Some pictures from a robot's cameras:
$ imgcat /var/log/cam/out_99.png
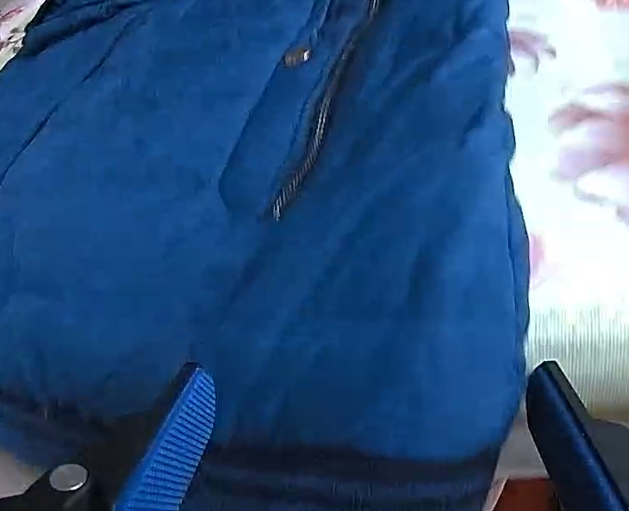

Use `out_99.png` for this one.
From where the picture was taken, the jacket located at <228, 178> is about 20.1 cm away.
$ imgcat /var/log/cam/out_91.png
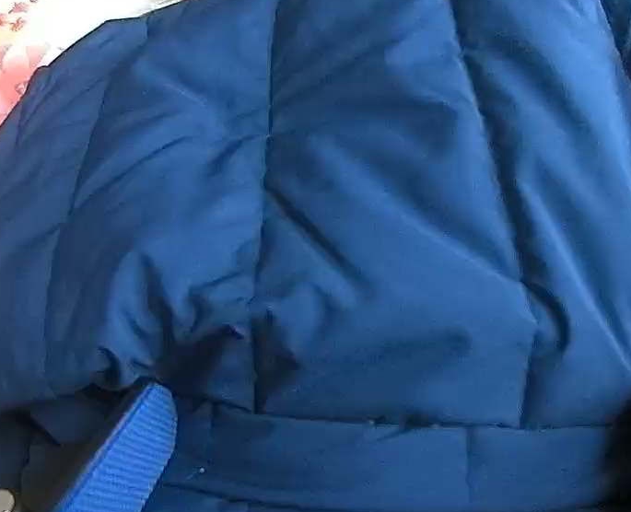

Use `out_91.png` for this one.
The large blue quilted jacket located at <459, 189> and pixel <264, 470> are 6.7 cm apart.
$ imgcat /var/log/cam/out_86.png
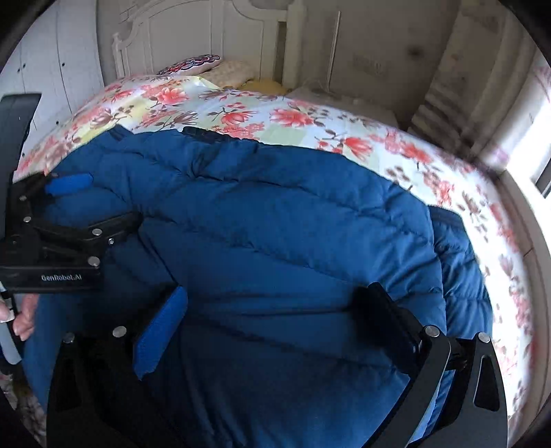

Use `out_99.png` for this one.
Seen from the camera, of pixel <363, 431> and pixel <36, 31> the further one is pixel <36, 31>.
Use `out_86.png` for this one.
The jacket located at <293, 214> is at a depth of 12.7 cm.
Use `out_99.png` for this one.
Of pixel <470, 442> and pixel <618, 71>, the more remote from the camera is pixel <618, 71>.
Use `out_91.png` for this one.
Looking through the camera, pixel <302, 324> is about 10.2 cm away.
